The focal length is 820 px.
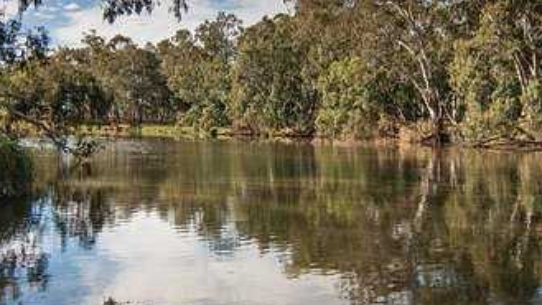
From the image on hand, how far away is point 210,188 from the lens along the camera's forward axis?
79.8ft

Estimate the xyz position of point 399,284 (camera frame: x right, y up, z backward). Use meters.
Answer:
(1.65, -1.69, -10.43)

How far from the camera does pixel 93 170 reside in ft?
107

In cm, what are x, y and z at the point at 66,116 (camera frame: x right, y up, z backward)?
(-470, 82, -1920)

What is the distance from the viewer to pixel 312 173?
30220mm

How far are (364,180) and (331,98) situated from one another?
40399 mm

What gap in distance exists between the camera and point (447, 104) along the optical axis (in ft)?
205

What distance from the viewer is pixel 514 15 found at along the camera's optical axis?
4972 cm

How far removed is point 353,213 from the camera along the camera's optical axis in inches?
710

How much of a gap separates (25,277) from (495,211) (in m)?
10.9

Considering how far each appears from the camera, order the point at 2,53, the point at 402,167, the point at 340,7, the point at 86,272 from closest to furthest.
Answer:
the point at 86,272, the point at 2,53, the point at 402,167, the point at 340,7

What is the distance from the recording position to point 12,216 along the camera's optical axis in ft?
56.9

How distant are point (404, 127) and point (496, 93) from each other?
12057mm

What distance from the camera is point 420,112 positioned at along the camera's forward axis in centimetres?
6781

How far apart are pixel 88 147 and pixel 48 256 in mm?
5606

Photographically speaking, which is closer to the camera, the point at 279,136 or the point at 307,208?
the point at 307,208

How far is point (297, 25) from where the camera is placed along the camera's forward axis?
74.4 meters

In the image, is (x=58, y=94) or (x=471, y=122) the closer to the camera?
(x=58, y=94)

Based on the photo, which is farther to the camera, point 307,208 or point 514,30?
point 514,30

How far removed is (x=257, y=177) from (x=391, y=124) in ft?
122

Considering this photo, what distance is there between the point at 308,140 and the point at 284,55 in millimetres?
13973

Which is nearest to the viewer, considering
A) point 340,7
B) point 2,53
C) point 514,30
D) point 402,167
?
point 2,53

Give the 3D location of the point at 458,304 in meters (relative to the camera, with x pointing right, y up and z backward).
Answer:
(2.16, -1.74, -9.32)
